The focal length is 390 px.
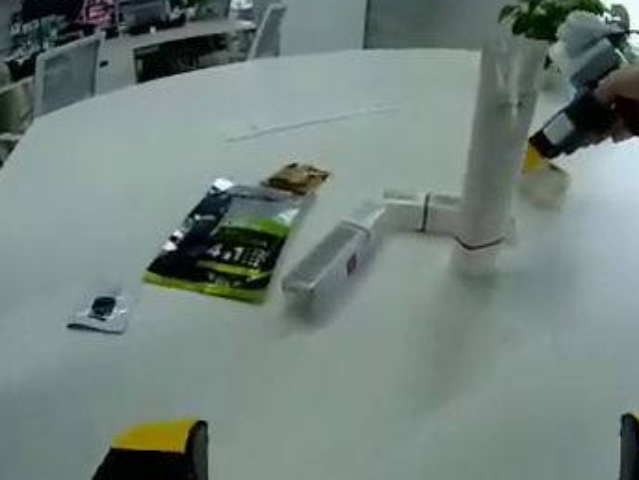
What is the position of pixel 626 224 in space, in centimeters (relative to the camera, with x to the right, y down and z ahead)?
(34.8, -1.9, 35.0)

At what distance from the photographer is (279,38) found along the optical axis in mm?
2696

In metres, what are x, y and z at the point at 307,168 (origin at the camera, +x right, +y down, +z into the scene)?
(-0.016, -0.083, 0.458)

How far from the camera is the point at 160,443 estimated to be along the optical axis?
0.296 feet

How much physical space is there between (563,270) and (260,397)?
26.9 centimetres

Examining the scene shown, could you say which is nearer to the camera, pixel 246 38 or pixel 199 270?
pixel 199 270

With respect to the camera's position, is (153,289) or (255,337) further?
(153,289)

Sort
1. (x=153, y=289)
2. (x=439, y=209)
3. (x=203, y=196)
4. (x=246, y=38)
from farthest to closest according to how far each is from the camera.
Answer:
(x=246, y=38), (x=203, y=196), (x=439, y=209), (x=153, y=289)

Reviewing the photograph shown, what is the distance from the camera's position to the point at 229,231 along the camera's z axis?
1.169ft

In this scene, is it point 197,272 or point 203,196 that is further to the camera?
point 203,196

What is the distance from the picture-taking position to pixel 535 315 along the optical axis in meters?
0.26

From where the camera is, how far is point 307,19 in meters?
2.68

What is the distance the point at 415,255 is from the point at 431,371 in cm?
11.8

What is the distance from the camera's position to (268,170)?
0.47 m

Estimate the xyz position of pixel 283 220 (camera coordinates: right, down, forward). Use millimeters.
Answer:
(-34, -18, 368)

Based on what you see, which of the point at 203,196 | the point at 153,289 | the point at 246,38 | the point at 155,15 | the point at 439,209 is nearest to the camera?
the point at 153,289

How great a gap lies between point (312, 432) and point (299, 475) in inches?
1.09

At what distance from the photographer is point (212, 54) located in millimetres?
3065

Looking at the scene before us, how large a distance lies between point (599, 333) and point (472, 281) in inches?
4.38

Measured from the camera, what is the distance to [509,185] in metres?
0.25

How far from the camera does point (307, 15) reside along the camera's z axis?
266.4 centimetres

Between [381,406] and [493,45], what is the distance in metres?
0.22

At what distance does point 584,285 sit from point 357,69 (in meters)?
0.81
